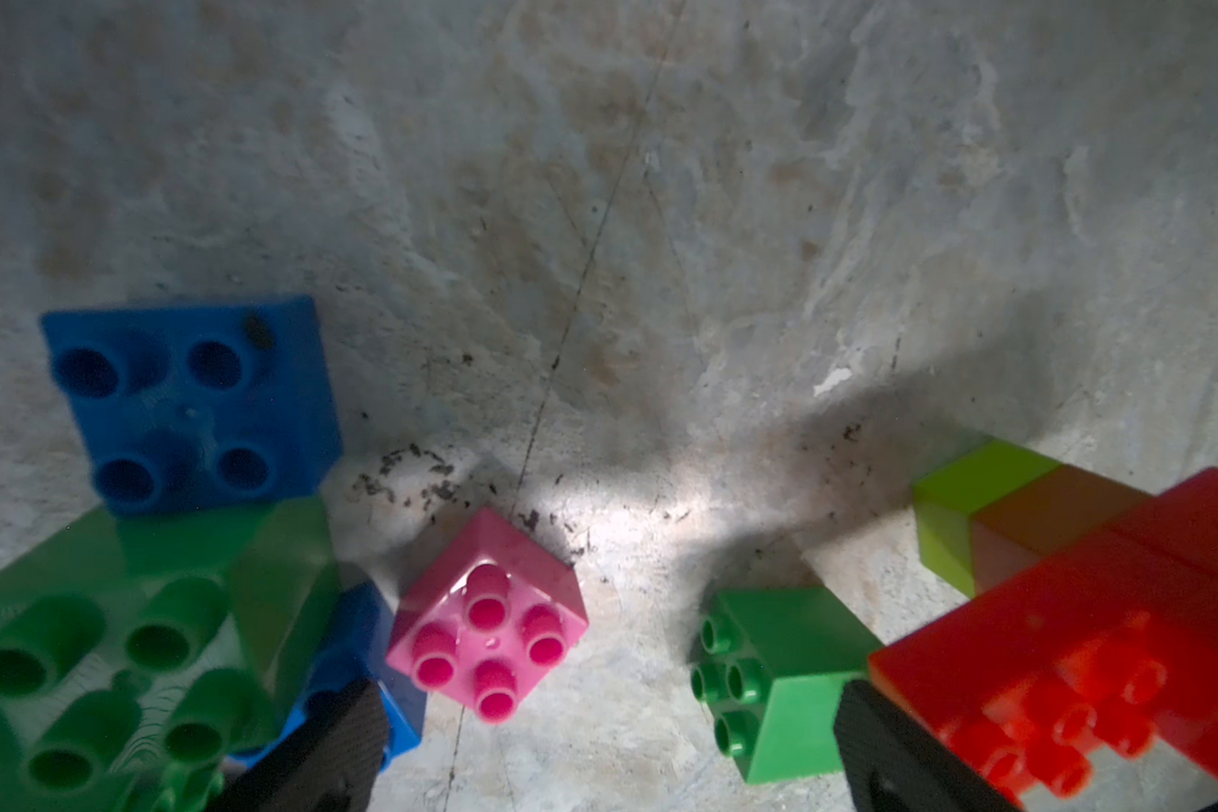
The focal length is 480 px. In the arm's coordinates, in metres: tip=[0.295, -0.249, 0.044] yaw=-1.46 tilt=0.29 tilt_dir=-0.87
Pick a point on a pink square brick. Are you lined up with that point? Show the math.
Pink square brick: pixel (490, 639)
Spot straight below the gripper: (589, 620)
Offset right in the picture: about -0.023 m
Offset up in the picture: about 0.002 m
Picture right, in the arm's axes = (cos(yaw), sin(yaw)) = (cos(-1.46), sin(-1.46)) = (0.111, -0.994)
Picture up, in the arm's axes = (-sin(yaw), cos(yaw)) = (0.994, 0.111)
Move = offset right * picture right + offset up * picture up = -0.023 * (0.111, -0.994) + 0.002 * (0.994, 0.111) = (-0.001, 0.023) m
Goal = tip + move = (0.295, -0.249) + (-0.001, 0.023) = (0.294, -0.226) m
Length of the move = sqrt((-0.001)^2 + 0.023^2) = 0.023 m
Lined up (within 0.02 m)? 0.023 >= 0.02, so no
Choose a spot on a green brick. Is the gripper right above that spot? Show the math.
Green brick: pixel (785, 674)
Spot straight below the gripper: (589, 620)
Offset right in the picture: about 0.046 m
Offset up in the picture: about -0.013 m
Picture right, in the arm's axes = (cos(yaw), sin(yaw)) = (cos(-1.46), sin(-1.46)) = (0.111, -0.994)
Picture up, in the arm's axes = (-sin(yaw), cos(yaw)) = (0.994, 0.111)
Move = offset right * picture right + offset up * picture up = 0.046 * (0.111, -0.994) + (-0.013) * (0.994, 0.111) = (-0.008, -0.047) m
Goal = tip + move = (0.295, -0.249) + (-0.008, -0.047) = (0.287, -0.296) m
Length of the move = sqrt((-0.008)^2 + (-0.047)^2) = 0.048 m
Lined up (within 0.02 m)? 0.048 >= 0.02, so no
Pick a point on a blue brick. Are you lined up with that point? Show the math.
Blue brick: pixel (192, 401)
Spot straight below the gripper: (589, 620)
Offset right in the picture: about -0.066 m
Offset up in the picture: about 0.057 m
Picture right, in the arm's axes = (cos(yaw), sin(yaw)) = (cos(-1.46), sin(-1.46)) = (0.111, -0.994)
Picture up, in the arm's axes = (-sin(yaw), cos(yaw)) = (0.994, 0.111)
Move = offset right * picture right + offset up * picture up = -0.066 * (0.111, -0.994) + 0.057 * (0.994, 0.111) = (0.049, 0.072) m
Goal = tip + move = (0.295, -0.249) + (0.049, 0.072) = (0.344, -0.177) m
Length of the move = sqrt(0.049^2 + 0.072^2) = 0.087 m
Lined up (within 0.02 m)? 0.087 >= 0.02, so no
